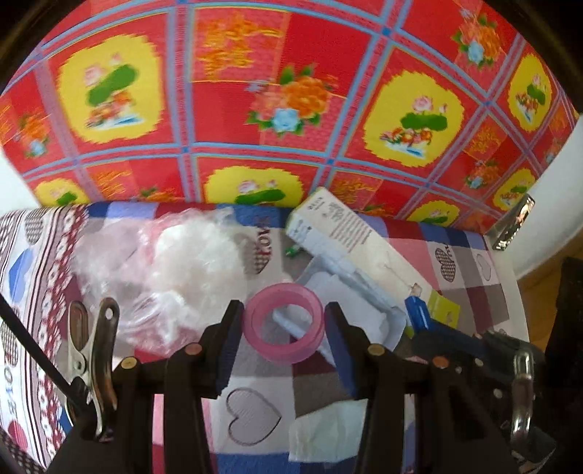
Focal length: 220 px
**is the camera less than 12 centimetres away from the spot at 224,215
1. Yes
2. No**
2. No

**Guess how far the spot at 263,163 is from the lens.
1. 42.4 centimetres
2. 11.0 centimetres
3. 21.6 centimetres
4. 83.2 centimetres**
3. 21.6 centimetres

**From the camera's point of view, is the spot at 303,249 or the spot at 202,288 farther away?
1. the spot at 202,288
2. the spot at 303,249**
2. the spot at 303,249

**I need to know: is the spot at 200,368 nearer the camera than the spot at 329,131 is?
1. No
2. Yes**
2. Yes

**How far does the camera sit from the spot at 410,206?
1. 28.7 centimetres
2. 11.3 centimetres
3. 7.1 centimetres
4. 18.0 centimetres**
1. 28.7 centimetres

